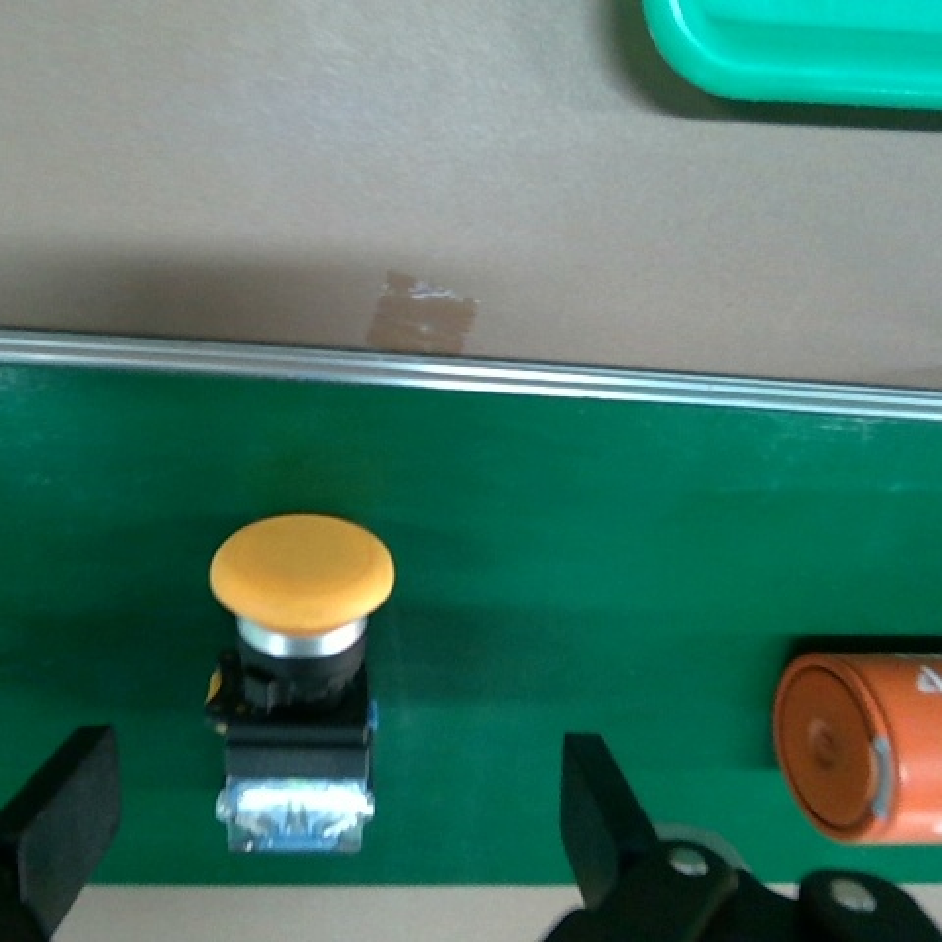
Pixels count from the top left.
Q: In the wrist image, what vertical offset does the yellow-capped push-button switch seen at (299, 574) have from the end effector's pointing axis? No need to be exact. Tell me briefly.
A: 4 centimetres up relative to the gripper axis.
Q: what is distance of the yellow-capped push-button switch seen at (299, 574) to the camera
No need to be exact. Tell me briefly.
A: The depth is 16 centimetres.
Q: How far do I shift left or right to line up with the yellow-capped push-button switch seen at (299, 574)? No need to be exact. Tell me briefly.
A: 1 centimetre left or so.
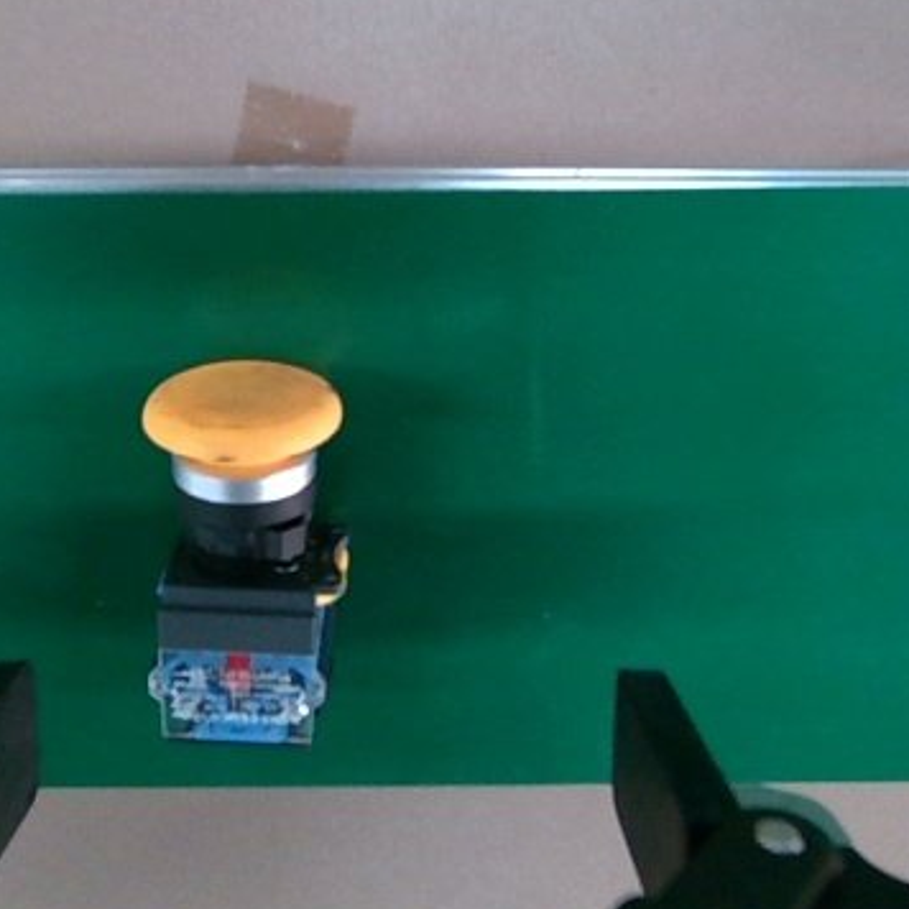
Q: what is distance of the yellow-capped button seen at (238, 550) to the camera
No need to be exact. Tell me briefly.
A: The depth is 19 centimetres.
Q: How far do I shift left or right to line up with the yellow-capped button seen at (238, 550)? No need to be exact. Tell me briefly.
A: 2 centimetres left or so.
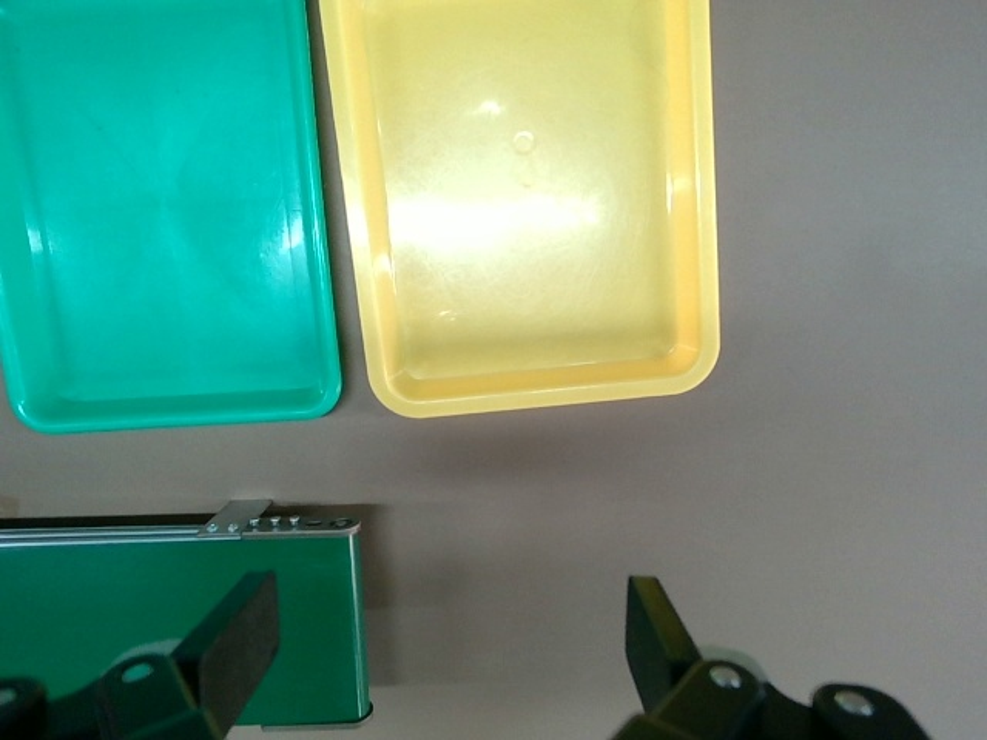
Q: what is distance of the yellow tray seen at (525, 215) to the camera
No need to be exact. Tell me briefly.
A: The depth is 45 centimetres.
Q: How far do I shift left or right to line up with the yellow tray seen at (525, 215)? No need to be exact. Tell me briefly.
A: 3 centimetres right or so.
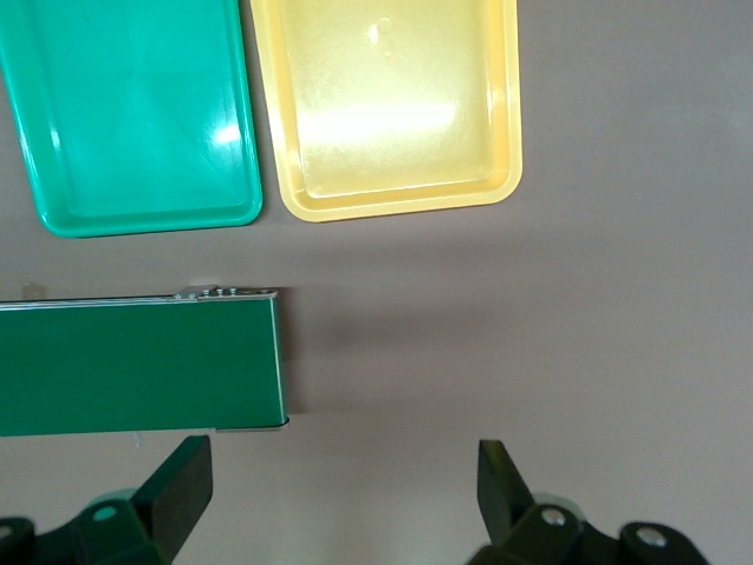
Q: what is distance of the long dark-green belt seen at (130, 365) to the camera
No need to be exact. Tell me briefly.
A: The depth is 49 centimetres.
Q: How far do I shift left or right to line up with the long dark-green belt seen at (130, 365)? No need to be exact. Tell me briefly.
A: 26 centimetres left or so.
